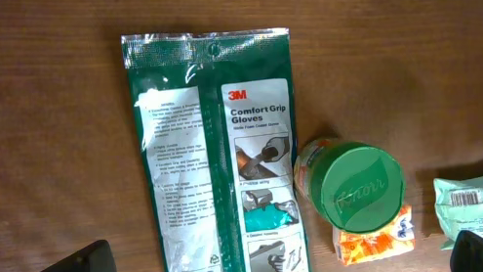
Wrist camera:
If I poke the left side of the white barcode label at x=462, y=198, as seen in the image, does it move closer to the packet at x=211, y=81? No
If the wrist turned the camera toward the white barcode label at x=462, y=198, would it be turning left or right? Right
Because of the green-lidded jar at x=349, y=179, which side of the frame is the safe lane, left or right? Left
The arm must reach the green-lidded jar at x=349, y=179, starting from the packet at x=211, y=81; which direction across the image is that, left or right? Right
